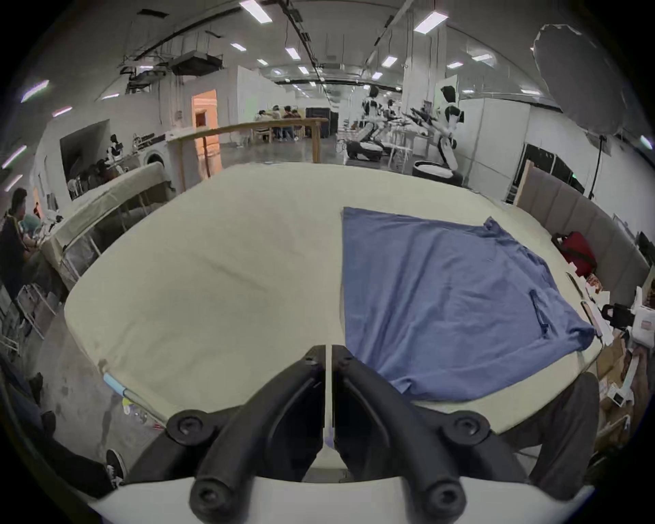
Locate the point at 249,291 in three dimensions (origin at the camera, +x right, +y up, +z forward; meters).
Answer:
(-0.118, -0.044, 0.277)

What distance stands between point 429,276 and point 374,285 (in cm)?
11.2

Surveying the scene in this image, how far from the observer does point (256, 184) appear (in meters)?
0.70

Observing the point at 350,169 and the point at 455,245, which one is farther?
the point at 350,169

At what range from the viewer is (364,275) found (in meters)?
0.32

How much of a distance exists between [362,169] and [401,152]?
2.52 m

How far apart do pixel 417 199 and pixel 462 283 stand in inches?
17.81

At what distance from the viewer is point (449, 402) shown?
0.16 m

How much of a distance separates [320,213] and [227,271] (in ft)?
0.92

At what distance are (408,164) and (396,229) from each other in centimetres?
332.3

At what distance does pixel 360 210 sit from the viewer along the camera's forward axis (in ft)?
1.65

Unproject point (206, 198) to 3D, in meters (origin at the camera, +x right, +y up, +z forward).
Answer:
(-0.441, 0.232, 0.593)

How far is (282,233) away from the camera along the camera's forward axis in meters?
0.41

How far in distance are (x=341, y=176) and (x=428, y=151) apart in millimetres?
4460

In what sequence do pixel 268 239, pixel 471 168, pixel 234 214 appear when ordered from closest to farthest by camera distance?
pixel 268 239
pixel 234 214
pixel 471 168

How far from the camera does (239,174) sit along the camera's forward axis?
0.83m

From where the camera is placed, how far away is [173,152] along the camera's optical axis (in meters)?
1.50

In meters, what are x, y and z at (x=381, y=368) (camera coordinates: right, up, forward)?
(0.062, -0.123, 0.199)

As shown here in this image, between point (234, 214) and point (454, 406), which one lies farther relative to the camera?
point (234, 214)

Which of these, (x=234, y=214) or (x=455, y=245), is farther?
(x=234, y=214)

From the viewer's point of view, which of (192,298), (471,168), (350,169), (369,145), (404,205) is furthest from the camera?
(369,145)

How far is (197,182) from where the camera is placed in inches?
83.41

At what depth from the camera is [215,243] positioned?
37.2 centimetres
